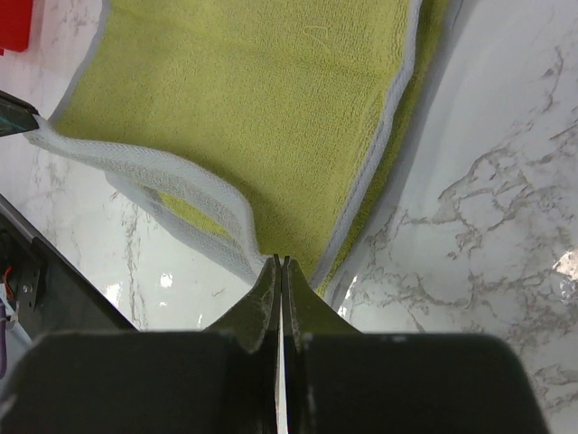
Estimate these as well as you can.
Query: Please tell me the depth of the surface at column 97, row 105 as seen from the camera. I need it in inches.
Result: 10.7 in
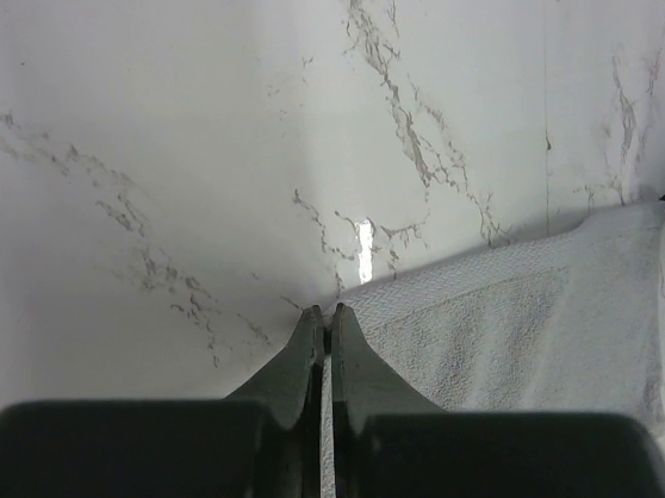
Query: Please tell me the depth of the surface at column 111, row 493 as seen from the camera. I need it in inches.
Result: 1.2 in
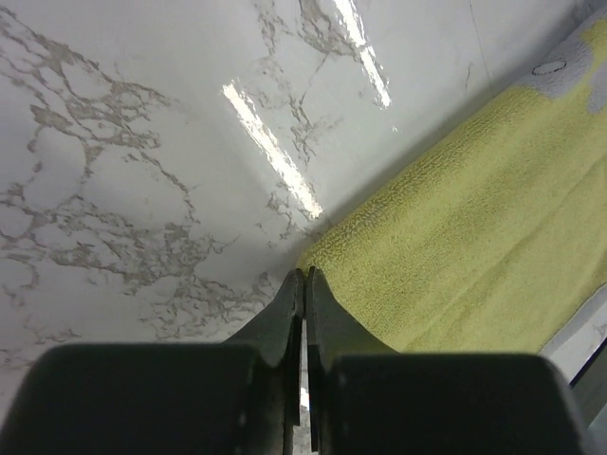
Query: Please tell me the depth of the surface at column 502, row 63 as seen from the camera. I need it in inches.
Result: 7.2 in
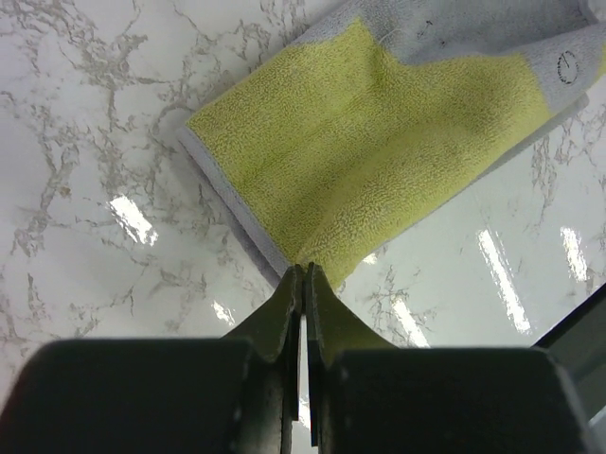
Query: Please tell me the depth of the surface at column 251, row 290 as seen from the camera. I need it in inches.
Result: 8.7 in
